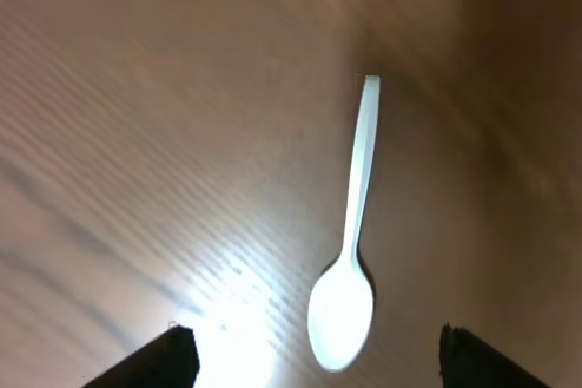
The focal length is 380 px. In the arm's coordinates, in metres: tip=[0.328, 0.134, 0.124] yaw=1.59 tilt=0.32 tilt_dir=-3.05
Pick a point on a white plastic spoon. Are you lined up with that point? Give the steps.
White plastic spoon: at (341, 304)
Where the gripper would land: (318, 238)
Offset right in the picture ~ 0.014 m
Offset up in the picture ~ -0.039 m
Picture right, in the arm's axes = (cos(yaw), sin(yaw)) = (cos(1.59), sin(1.59)) = (-0.019, 1.000)
Picture up, in the arm's axes = (-sin(yaw), cos(yaw)) = (-1.000, -0.019)
Move = offset right * picture right + offset up * picture up = 0.014 * (-0.019, 1.000) + (-0.039) * (-1.000, -0.019) = (0.039, 0.015) m
Goal = tip + move = (0.328, 0.134) + (0.039, 0.015) = (0.367, 0.149) m
Distance to move = sqrt(0.039**2 + 0.015**2) = 0.042 m
Lined up (within 0.02 m)? 0.042 >= 0.02, so no
